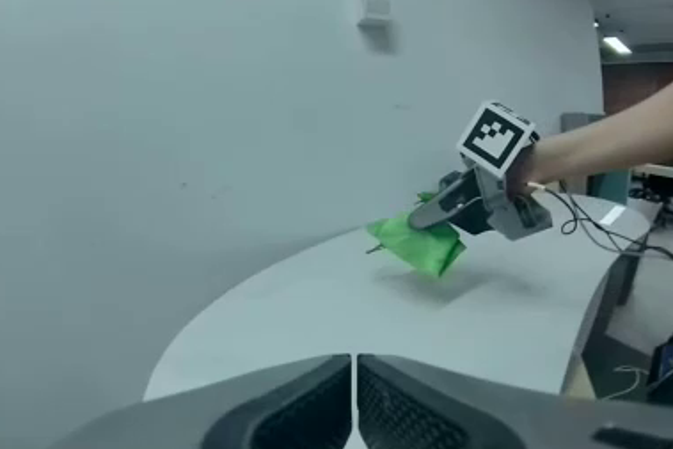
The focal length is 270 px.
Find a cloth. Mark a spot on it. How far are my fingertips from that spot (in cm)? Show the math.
Where the fingertips would meet: at (367, 340), depth ≈ 11.0 cm
Cloth: at (430, 251), depth ≈ 36.7 cm
Forward = object depth - fingertip depth = 36.7 - 11.0 = 25.7 cm
Right of the fingertips ≈ 10.7 cm
Down from the fingertips ≈ -0.6 cm
Total distance = sqrt(forward^2 + right^2 + down^2) = sqrt(25.7^2 + 10.7^2 + (-0.6)^2) = 27.8 cm
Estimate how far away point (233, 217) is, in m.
0.586
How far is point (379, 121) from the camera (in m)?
0.697
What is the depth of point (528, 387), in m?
0.222
